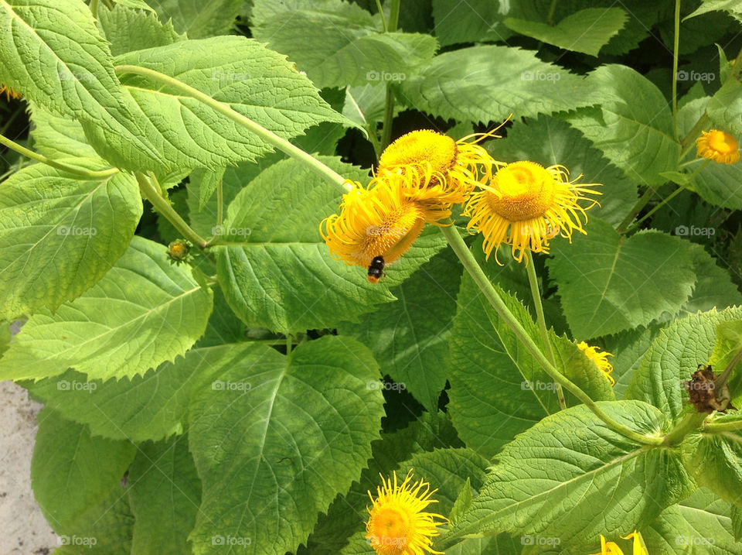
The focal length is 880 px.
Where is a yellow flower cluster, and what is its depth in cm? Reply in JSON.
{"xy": [443, 186], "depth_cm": 41.1}
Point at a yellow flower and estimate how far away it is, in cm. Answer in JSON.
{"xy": [528, 208], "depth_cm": 44.3}
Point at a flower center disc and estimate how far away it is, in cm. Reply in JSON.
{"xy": [421, 151], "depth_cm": 41.7}
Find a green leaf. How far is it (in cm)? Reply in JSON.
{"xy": [199, 122], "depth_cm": 48.5}
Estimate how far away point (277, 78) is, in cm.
49.0
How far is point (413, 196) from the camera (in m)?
0.404
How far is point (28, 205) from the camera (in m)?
0.556
